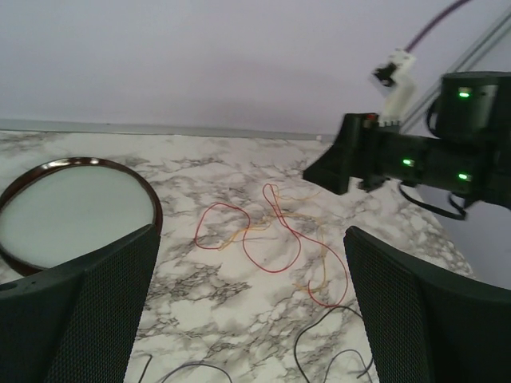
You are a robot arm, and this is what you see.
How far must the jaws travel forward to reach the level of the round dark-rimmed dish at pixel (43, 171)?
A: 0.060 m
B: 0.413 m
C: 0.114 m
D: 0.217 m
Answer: D: 0.217 m
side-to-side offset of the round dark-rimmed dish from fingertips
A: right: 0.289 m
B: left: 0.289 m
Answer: B: left: 0.289 m
